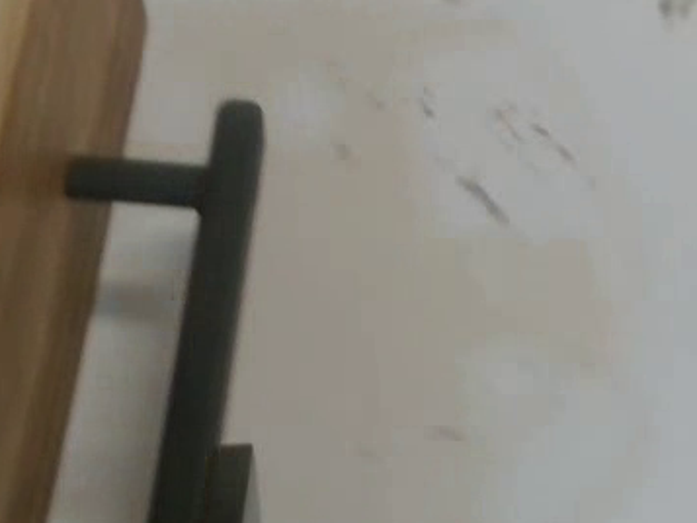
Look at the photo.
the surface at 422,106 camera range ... 429 mm
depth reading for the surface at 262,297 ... 395 mm
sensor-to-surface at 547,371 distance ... 384 mm
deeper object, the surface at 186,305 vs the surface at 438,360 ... The surface at 438,360
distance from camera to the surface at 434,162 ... 419 mm
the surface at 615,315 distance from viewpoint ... 393 mm
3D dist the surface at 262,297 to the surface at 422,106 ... 95 mm
